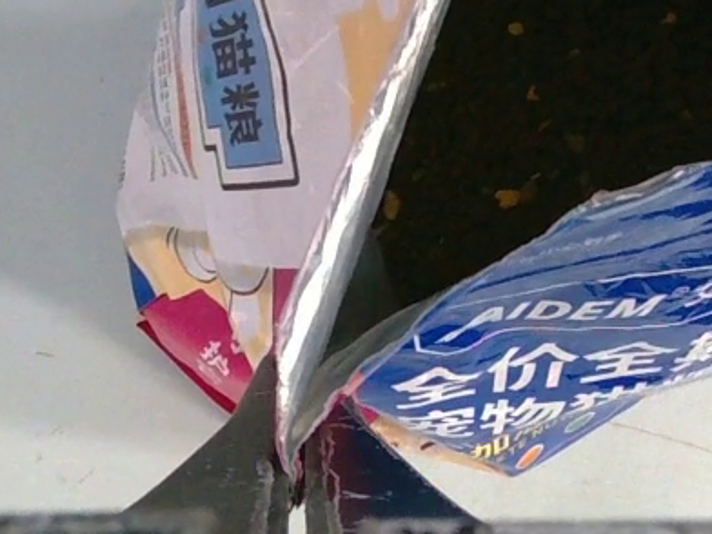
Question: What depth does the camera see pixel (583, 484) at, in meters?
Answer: The camera is 0.382m from pixel (583, 484).

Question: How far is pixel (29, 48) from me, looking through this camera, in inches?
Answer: The depth is 16.9in.

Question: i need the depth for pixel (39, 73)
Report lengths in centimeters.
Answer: Roughly 42.6cm from the viewpoint.

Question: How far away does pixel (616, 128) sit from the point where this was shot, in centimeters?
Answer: Maybe 28.7cm.

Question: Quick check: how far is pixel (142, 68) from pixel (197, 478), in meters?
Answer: Around 0.377m.

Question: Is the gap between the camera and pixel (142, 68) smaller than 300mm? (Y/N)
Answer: N

